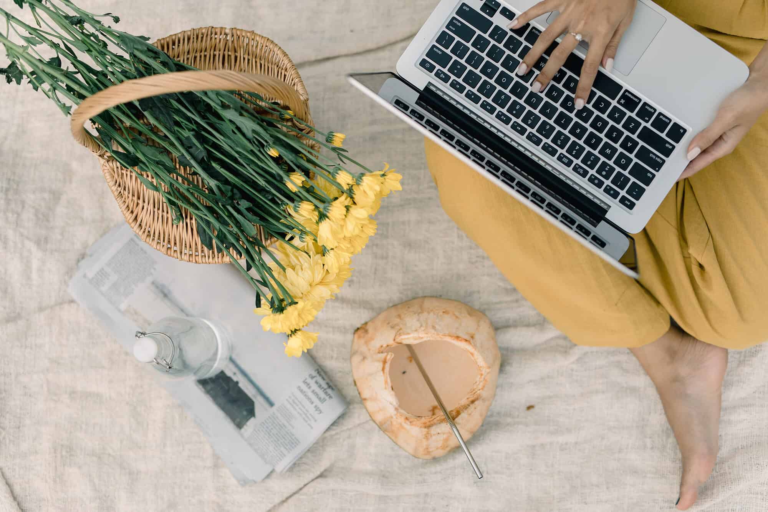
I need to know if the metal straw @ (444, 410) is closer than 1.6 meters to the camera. Yes.
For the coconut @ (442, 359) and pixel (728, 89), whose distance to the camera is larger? The coconut @ (442, 359).
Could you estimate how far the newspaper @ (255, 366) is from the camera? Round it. 73 centimeters.
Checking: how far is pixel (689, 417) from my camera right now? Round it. 72 centimeters.
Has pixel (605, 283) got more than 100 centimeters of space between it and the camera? No.
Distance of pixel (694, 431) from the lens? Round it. 72 centimeters.
